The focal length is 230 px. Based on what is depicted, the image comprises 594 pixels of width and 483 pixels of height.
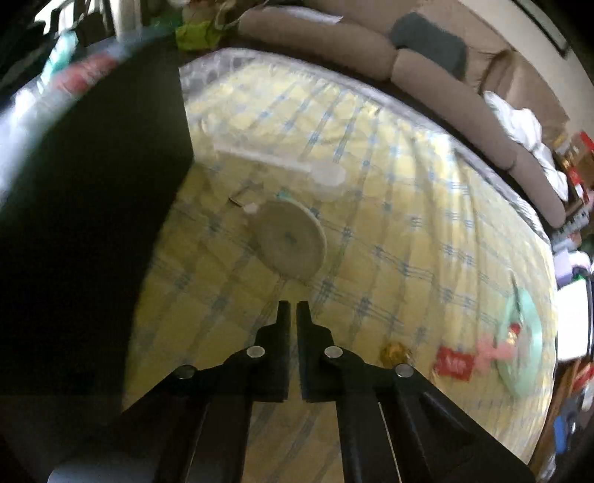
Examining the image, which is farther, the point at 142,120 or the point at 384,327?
the point at 384,327

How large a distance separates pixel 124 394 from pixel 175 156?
0.570ft

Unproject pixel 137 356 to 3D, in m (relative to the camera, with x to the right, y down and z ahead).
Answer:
(-0.100, 0.071, 0.111)

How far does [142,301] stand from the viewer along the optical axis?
126 millimetres

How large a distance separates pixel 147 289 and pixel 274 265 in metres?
0.090

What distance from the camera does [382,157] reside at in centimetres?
22.0

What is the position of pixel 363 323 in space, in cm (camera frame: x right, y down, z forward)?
(5.0, 5.3, 14.7)

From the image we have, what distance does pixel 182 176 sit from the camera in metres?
0.164

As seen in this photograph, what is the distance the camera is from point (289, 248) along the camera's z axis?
146 mm

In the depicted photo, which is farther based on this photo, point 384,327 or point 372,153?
point 372,153

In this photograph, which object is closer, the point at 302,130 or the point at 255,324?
the point at 255,324

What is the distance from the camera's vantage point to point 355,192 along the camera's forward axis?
0.191m

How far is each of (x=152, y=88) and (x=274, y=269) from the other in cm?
13.8

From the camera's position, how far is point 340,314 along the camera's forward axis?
147mm

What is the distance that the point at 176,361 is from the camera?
11.6 cm

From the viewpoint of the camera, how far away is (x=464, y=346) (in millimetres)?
149

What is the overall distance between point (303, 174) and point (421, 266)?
0.129 metres

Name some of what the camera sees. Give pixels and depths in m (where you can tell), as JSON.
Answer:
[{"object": "round beige disc", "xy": [291, 242], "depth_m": 0.145}, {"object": "red packet", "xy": [454, 364], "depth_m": 0.136}, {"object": "gold sweet", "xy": [395, 352], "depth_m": 0.139}, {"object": "green plate", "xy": [526, 334]}]
